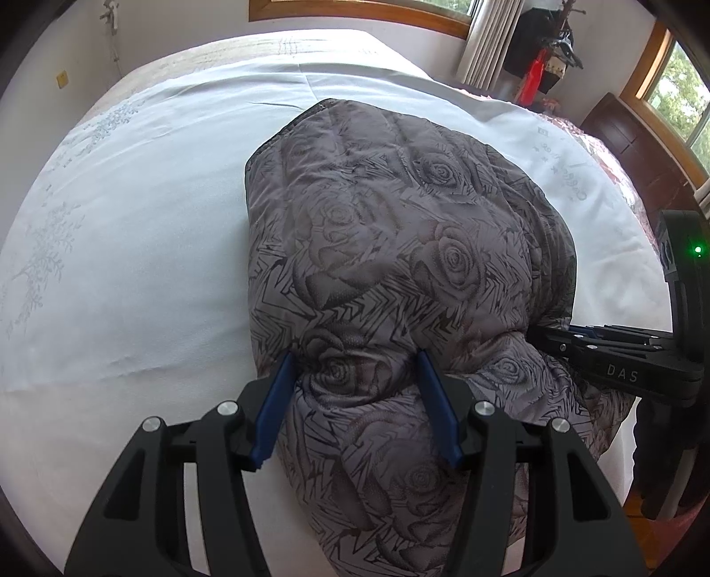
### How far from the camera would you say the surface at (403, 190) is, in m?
Estimated at 0.119 m.

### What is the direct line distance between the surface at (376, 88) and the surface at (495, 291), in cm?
Roughly 40.4 cm in a straight line.

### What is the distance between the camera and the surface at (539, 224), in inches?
Approximately 5.5 in.

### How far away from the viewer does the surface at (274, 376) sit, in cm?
Approximately 9.1 cm.

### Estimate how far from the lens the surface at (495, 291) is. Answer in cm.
That's 11.6 cm.

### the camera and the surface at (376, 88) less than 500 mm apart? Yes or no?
Yes

